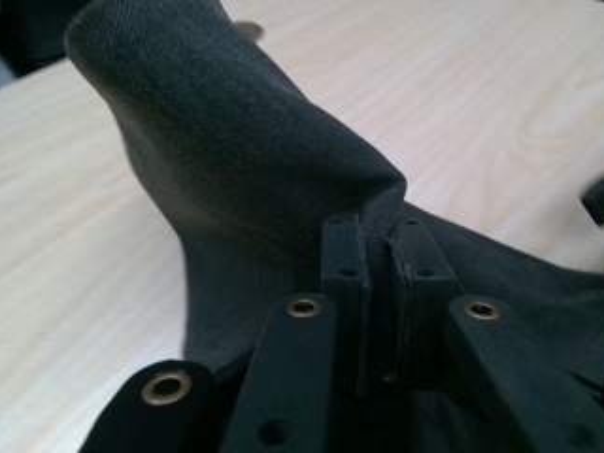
Looking at the point at [327, 21] and the cloth at pixel [248, 161], the camera sits closer to the cloth at pixel [248, 161].
The z-distance from the camera to the point at [134, 348] is 192 millimetres.
Measured from the camera, the point at [199, 302] is 202 millimetres away.
The point at [55, 244] is farther from the camera than the point at [244, 327] by 51 millimetres.
From the viewpoint of this photo, the point at [416, 229] is 99 millimetres away.
